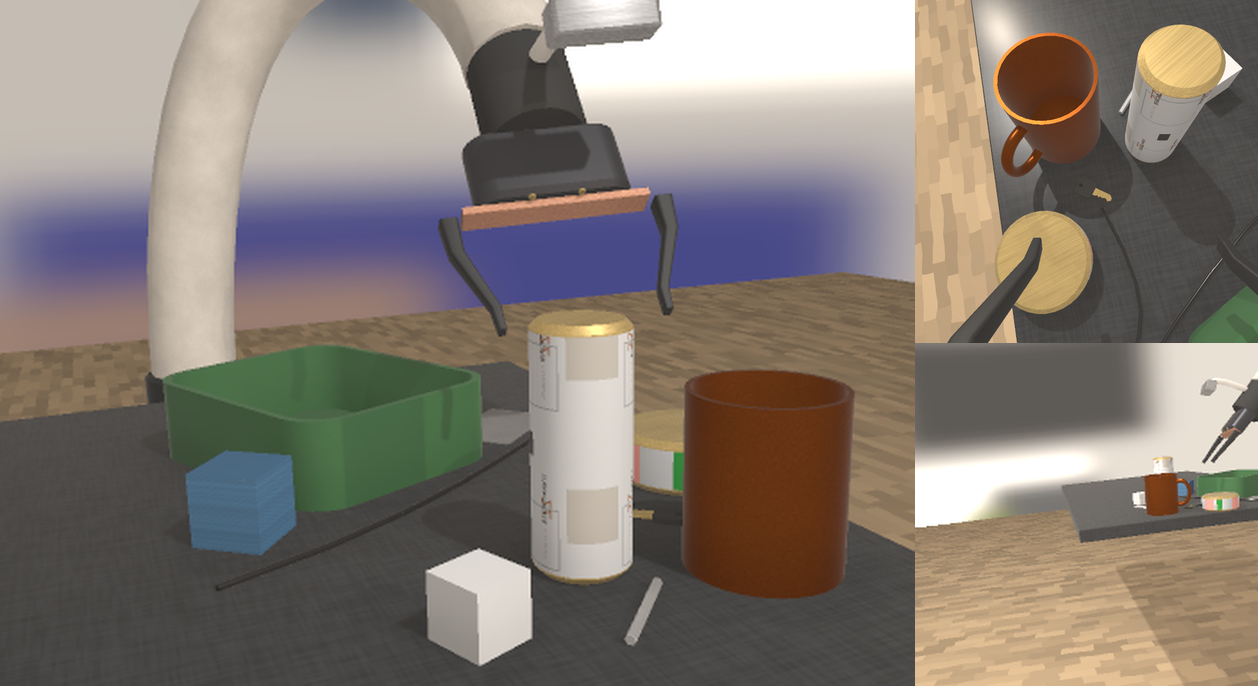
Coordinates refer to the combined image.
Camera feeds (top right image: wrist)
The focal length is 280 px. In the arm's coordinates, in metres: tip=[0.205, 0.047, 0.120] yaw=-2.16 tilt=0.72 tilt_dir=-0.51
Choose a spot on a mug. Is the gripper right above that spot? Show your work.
Mug: pixel (1046, 94)
Spot straight below the gripper: (1120, 246)
Gap right in the image ~ -0.075 m
Gap up in the image ~ 0.160 m
Image right, in the arm's axes = (cos(yaw), sin(yaw)) = (cos(-2.16), sin(-2.16)) = (-0.556, -0.831)
Image up, in the arm's axes = (-sin(yaw), cos(yaw)) = (0.831, -0.556)
Move = gap right * image right + gap up * image up = -0.075 * (-0.556, -0.831) + 0.160 * (0.831, -0.556) = (0.175, -0.027) m
Goal = tip + move = (0.205, 0.047) + (0.175, -0.027) = (0.380, 0.020) m
Length of the move = sqrt(0.175**2 + (-0.027)**2) = 0.177 m
Lined up (within 0.02 m)? 0.177 >= 0.02, so no
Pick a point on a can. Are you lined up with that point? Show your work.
Can: pixel (1055, 262)
Spot straight below the gripper: (1120, 246)
Gap right in the image ~ -0.057 m
Gap up in the image ~ -0.014 m
Image right, in the arm's axes = (cos(yaw), sin(yaw)) = (cos(-2.16), sin(-2.16)) = (-0.556, -0.831)
Image up, in the arm's axes = (-sin(yaw), cos(yaw)) = (0.831, -0.556)
Move = gap right * image right + gap up * image up = -0.057 * (-0.556, -0.831) + (-0.014) * (0.831, -0.556) = (0.020, 0.055) m
Goal = tip + move = (0.205, 0.047) + (0.020, 0.055) = (0.225, 0.102) m
Length of the move = sqrt(0.020**2 + 0.055**2) = 0.059 m
Lined up (within 0.02 m)? 0.059 >= 0.02, so no
